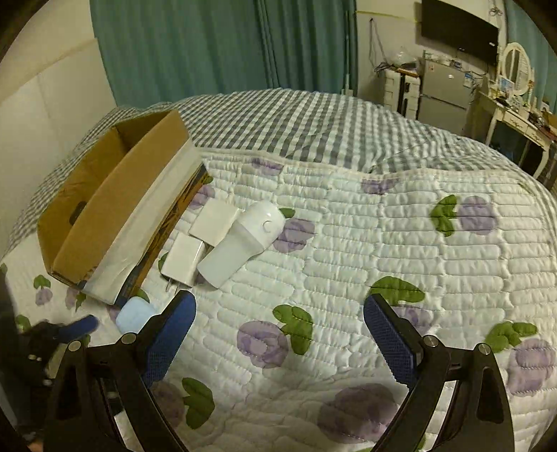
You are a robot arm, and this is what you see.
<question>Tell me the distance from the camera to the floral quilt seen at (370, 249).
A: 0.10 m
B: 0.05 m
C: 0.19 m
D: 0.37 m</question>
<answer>C</answer>
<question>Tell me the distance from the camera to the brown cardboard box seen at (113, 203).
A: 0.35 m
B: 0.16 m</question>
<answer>B</answer>
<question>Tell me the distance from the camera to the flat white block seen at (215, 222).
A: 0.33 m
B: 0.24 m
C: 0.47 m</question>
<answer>B</answer>
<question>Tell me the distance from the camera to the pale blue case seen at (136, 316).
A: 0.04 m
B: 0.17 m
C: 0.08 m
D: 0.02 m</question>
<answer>B</answer>
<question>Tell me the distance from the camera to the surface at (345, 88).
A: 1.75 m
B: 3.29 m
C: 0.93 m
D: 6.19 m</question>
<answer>A</answer>
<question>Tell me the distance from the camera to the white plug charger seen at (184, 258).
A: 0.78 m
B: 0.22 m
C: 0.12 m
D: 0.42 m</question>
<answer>B</answer>
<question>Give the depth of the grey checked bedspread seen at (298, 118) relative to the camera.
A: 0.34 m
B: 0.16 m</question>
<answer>A</answer>
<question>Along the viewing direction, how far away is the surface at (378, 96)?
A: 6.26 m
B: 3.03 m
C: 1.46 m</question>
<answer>C</answer>
